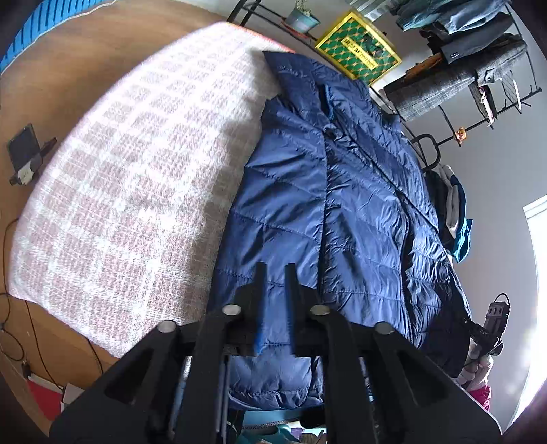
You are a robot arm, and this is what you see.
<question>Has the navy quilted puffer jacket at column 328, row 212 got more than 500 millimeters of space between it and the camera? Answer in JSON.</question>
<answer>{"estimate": false}</answer>
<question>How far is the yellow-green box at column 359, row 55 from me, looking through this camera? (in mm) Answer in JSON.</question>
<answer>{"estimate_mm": 681}</answer>
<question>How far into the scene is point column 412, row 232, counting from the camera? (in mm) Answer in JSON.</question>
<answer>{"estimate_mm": 344}</answer>
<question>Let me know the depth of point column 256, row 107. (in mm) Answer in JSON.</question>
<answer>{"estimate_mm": 274}</answer>
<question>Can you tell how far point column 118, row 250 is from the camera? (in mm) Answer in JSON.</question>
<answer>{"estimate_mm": 141}</answer>
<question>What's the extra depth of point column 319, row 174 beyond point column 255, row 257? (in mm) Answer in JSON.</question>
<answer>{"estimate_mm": 74}</answer>
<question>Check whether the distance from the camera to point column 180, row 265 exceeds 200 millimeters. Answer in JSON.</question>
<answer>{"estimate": false}</answer>
